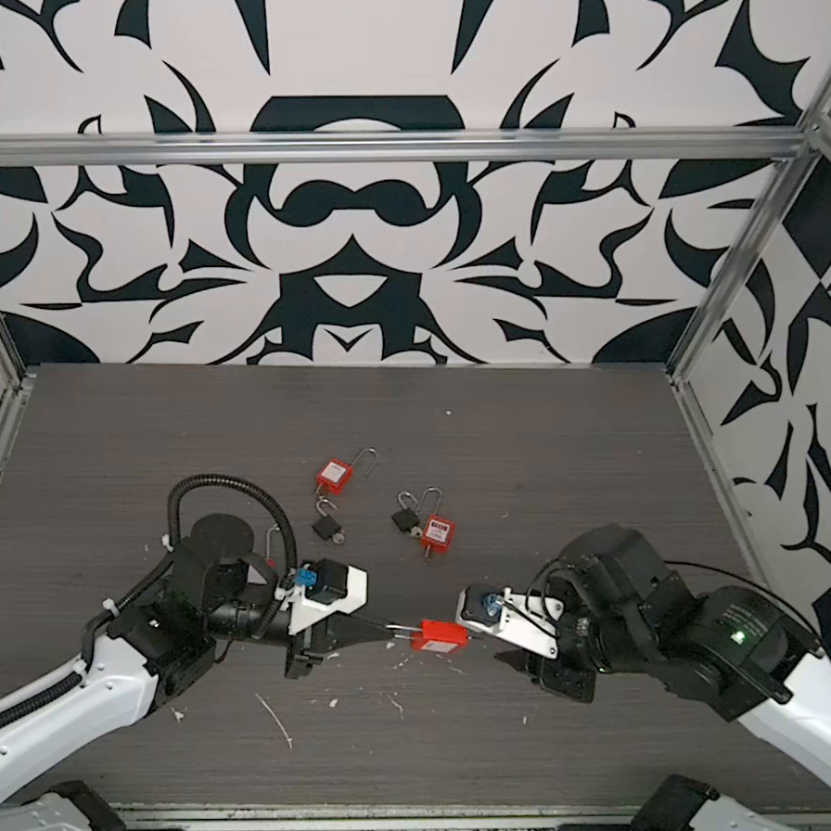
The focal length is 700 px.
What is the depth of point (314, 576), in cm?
60.5
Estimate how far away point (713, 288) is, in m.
1.154
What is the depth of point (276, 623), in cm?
65.7
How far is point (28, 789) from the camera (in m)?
0.500
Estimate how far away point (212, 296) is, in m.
1.169
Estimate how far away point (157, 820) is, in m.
0.803
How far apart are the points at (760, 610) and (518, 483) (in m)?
0.595
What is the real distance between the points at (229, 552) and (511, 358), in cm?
83.1
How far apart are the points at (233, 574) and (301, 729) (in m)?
0.335
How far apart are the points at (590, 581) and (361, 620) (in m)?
0.220
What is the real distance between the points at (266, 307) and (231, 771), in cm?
72.0
